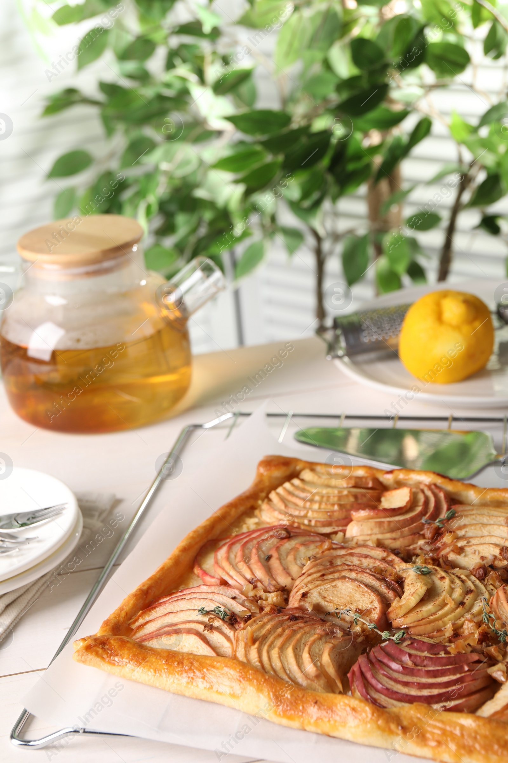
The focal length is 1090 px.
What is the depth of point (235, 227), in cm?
118.9
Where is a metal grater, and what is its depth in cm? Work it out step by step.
Position in the image: (365, 332)
Endpoints: (327, 343), (410, 307)
Apparent size = √((410 − 327)² + (343 − 307)²) = 90 px
Actual size ≈ 7.6 cm
Depth = focal length × actual size / apparent size = 1090 × 7.6 / 90 = 92.0 cm
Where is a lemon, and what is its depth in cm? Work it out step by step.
Position in the image: (446, 336)
Endpoints: (406, 368), (486, 306)
Apparent size = √((486 − 406)² + (368 − 306)²) = 101 px
Actual size ≈ 7.9 cm
Depth = focal length × actual size / apparent size = 1090 × 7.9 / 101 = 85.3 cm
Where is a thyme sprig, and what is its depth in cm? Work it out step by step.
Position in the image: (369, 625)
Endpoints: (325, 612), (402, 639)
Apparent size = √((402 − 325)² + (639 − 612)²) = 82 px
Actual size ≈ 4.4 cm
Depth = focal length × actual size / apparent size = 1090 × 4.4 / 82 = 58.5 cm
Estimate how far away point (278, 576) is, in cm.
64.1
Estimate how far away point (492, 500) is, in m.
0.687
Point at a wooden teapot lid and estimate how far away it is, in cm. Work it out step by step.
Position in the image: (80, 240)
Endpoints: (17, 250), (142, 231)
Apparent size = √((142 − 17)² + (250 − 231)²) = 126 px
Actual size ≈ 9.1 cm
Depth = focal length × actual size / apparent size = 1090 × 9.1 / 126 = 78.7 cm
